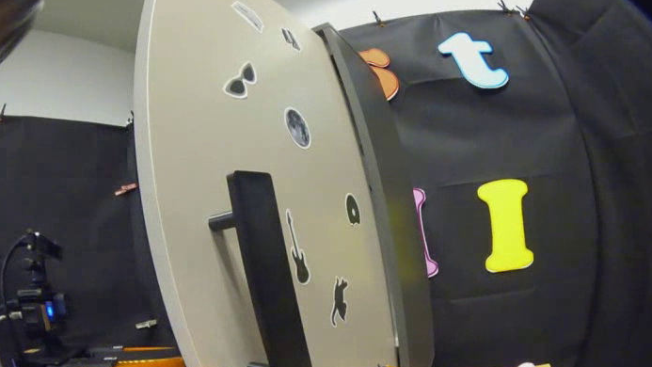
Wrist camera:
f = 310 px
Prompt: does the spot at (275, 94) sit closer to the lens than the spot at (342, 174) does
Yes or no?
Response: Yes

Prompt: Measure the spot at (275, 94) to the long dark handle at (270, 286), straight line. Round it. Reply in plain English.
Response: As the crow flies, the spot at (275, 94) to the long dark handle at (270, 286) is 0.20 m.

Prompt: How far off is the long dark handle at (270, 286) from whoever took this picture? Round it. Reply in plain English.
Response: Along the camera's viewing axis, the long dark handle at (270, 286) is 0.13 m out.

